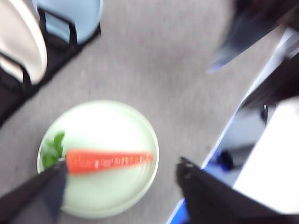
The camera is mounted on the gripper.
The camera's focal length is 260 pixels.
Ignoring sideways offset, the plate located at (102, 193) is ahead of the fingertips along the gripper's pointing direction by 0.226 meters.
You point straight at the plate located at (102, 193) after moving 0.033 meters to the left and 0.191 meters down.
